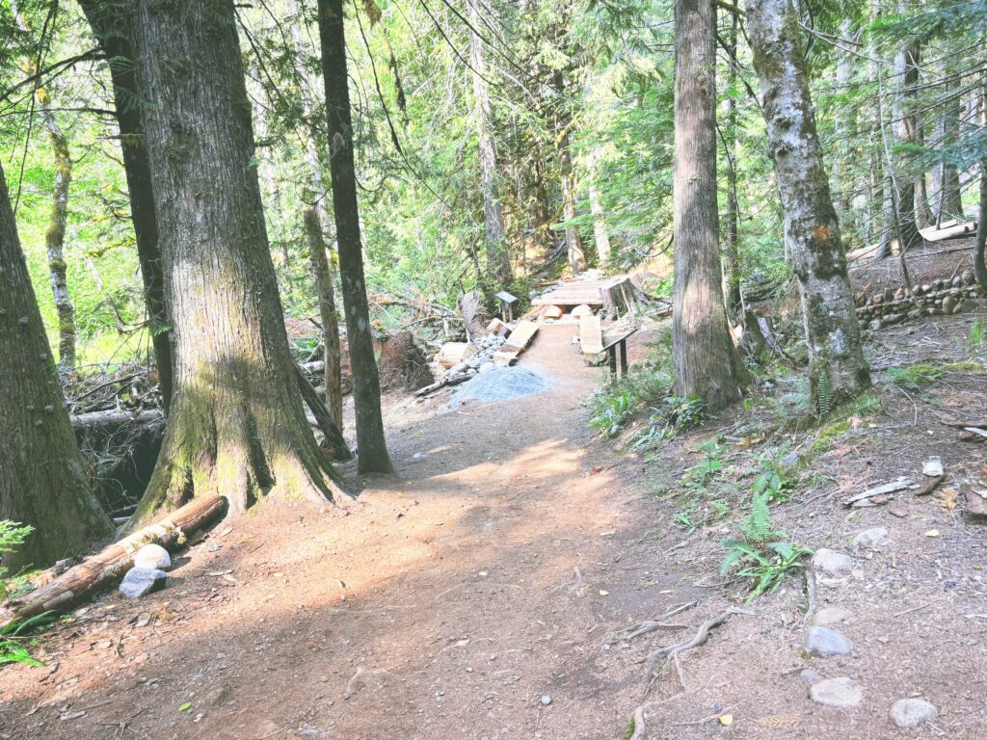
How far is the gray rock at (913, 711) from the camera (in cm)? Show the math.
Opposite edges: (889, 714), (937, 711)
Physical span ≈ 17.9 cm
Apparent span = √((937 - 889)² + (714 - 711)²) = 48 px
Focal length ≈ 570 px
Depth = focal length · physical span / apparent span = 570 · 17.9 / 48 = 212.6 cm
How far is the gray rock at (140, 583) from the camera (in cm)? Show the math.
Opposite edges: (120, 583), (164, 583)
Physical span ≈ 34.8 cm
Apparent span = 164 - 120 = 44 px
Depth = focal length · physical span / apparent span = 570 · 34.8 / 44 = 450.8 cm
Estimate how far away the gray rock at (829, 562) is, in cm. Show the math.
Opposite edges: (813, 556), (851, 567)
Physical span ≈ 23.0 cm
Apparent span = √((851 - 813)² + (567 - 556)²) = 40 px
Depth = focal length · physical span / apparent span = 570 · 23.0 / 40 = 327.8 cm
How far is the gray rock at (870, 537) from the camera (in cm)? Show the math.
Opposite edges: (853, 545), (888, 531)
Physical span ≈ 22.2 cm
Apparent span = √((888 - 853)² + (545 - 531)²) = 38 px
Depth = focal length · physical span / apparent span = 570 · 22.2 / 38 = 333.0 cm
